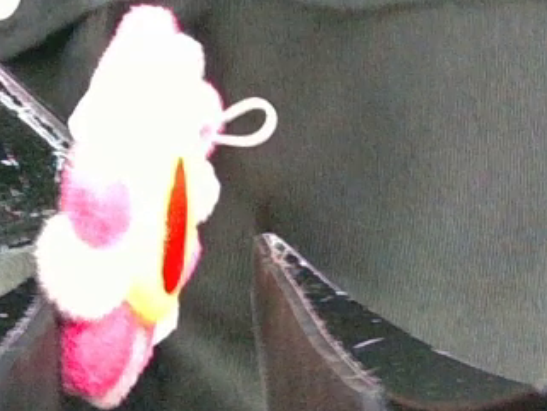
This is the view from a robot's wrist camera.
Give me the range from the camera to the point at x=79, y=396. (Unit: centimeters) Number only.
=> 10.8
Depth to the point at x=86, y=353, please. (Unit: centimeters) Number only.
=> 10.1
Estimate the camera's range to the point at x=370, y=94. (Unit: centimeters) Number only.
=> 14.9
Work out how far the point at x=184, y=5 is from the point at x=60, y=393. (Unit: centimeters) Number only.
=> 8.9
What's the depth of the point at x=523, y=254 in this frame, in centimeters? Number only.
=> 15.1
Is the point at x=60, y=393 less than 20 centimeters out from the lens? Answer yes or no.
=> Yes
